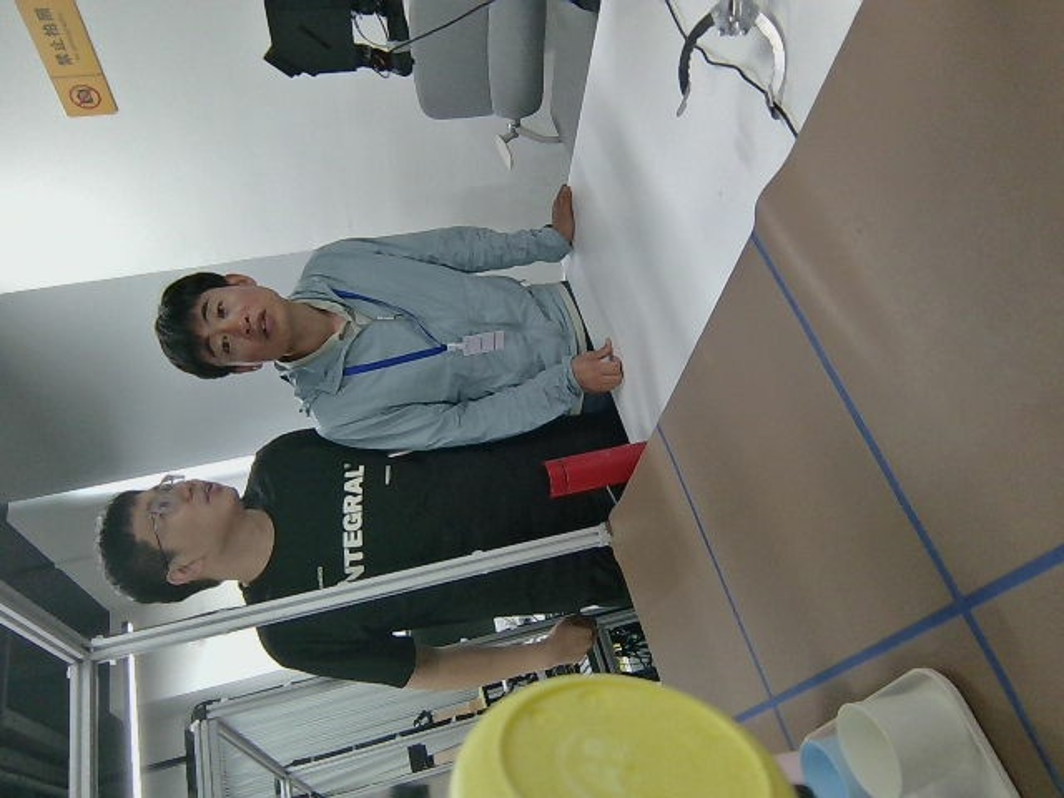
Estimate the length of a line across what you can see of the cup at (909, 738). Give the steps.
True span ≈ 9.9 cm
Edge pixels: (846, 759), (965, 721)
Span in pixels = sqrt((965 - 846)^2 + (759 - 721)^2) = 125 px
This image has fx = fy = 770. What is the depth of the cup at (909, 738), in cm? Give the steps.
Depth = focal length * true span / span in pixels = 770 * 9.9 / 125 = 61.0 cm
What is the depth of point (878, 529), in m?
0.684
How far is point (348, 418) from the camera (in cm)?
149.6
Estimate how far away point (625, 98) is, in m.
1.276
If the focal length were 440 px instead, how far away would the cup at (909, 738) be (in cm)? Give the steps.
Depth = focal length * true span / span in pixels = 440 * 9.9 / 125 = 34.8 cm
